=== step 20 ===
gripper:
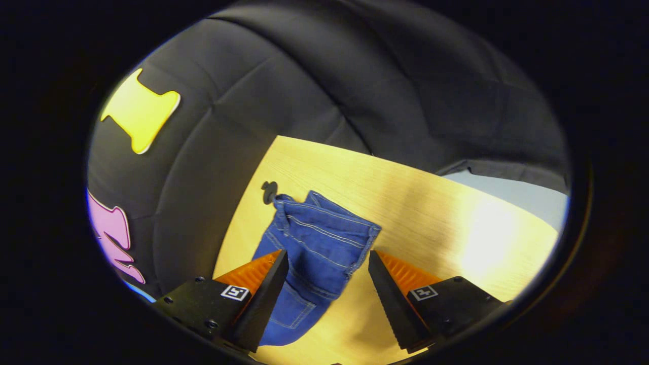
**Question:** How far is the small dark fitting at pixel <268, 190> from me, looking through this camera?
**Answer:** 0.338m

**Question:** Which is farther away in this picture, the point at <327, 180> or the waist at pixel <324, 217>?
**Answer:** The point at <327, 180>

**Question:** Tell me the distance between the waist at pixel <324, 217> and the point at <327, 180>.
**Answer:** 0.069m

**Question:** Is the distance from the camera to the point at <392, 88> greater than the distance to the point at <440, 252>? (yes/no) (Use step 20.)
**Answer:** Yes

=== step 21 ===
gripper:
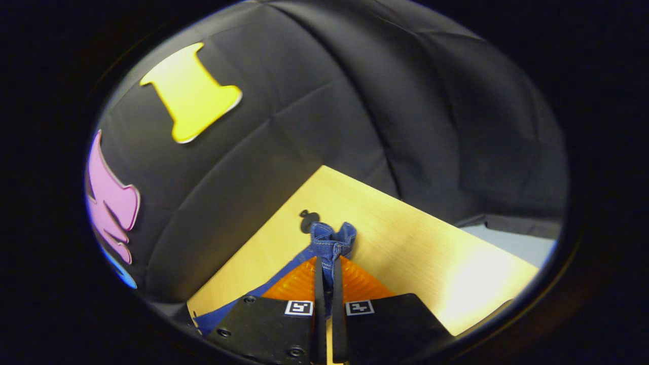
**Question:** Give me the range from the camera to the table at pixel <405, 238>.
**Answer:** 0.187m

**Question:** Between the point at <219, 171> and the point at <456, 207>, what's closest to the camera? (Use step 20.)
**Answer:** The point at <456, 207>

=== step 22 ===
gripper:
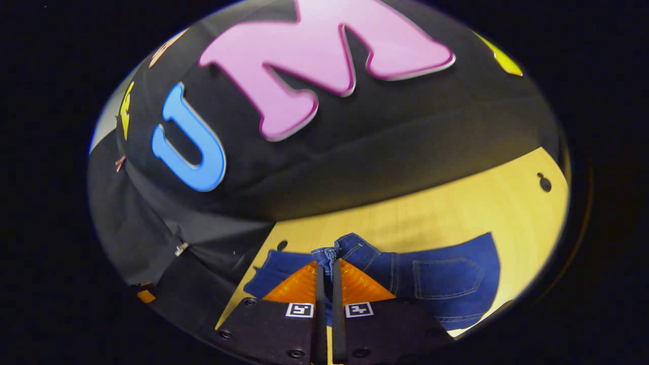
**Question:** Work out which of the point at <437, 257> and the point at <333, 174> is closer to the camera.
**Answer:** The point at <437, 257>

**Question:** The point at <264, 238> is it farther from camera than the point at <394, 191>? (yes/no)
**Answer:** Yes

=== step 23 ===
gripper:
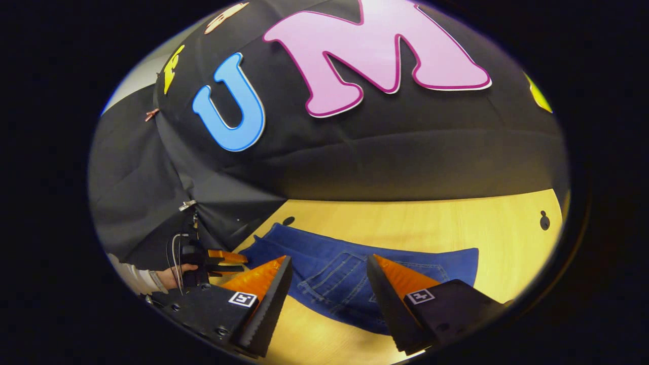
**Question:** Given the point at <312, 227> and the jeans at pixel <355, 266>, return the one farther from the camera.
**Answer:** The point at <312, 227>

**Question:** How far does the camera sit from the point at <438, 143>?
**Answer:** 0.245m

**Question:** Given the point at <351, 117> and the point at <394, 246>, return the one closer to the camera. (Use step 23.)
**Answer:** The point at <351, 117>

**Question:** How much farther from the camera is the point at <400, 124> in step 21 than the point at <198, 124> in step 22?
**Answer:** 0.197m

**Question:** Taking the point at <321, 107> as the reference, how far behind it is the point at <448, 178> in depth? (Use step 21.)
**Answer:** 0.063m

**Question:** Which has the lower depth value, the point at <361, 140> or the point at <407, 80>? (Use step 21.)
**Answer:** The point at <407, 80>

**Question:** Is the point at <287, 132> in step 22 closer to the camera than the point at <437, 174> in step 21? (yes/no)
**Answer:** Yes

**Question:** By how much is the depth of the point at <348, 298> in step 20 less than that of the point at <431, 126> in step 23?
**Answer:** 0.087m

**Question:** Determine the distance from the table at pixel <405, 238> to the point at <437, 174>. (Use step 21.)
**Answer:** 0.450m

